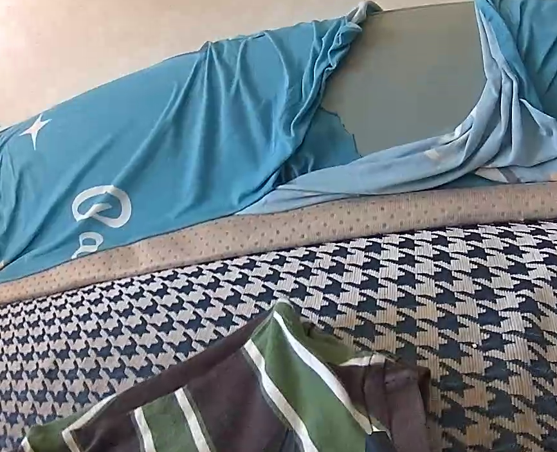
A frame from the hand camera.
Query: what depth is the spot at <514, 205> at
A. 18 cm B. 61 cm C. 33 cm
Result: C. 33 cm
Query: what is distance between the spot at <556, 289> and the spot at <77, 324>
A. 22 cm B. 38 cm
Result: B. 38 cm
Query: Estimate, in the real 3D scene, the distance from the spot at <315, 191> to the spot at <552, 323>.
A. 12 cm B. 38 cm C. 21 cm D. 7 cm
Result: C. 21 cm
